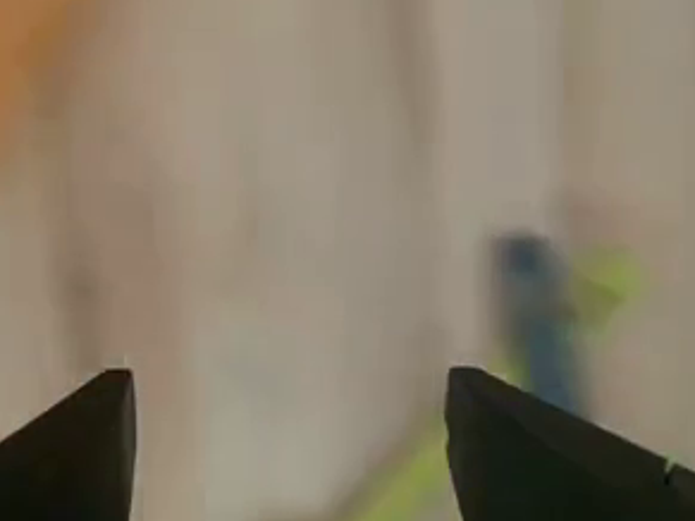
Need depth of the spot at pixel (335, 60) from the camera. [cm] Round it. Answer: 28
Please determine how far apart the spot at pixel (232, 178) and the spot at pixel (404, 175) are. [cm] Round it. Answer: 6
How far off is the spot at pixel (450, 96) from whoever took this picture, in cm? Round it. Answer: 29
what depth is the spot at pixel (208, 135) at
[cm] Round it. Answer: 27
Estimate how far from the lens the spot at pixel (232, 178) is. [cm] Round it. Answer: 28
